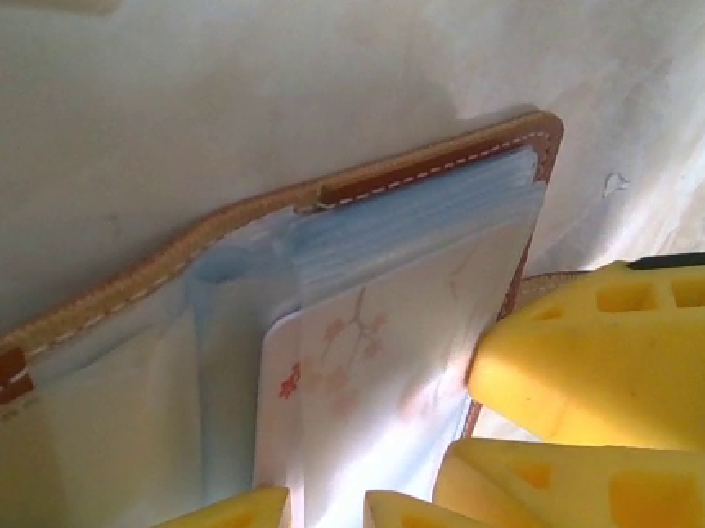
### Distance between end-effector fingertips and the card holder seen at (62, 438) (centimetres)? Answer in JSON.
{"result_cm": 4.2}

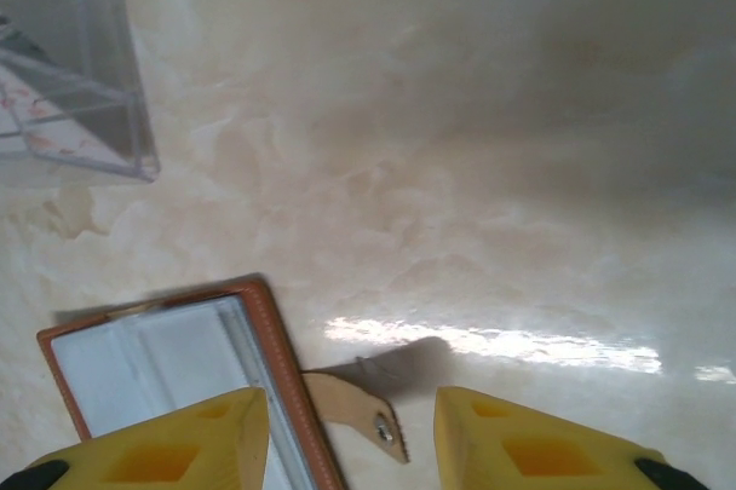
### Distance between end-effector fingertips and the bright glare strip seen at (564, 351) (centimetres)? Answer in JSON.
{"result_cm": 7.7}

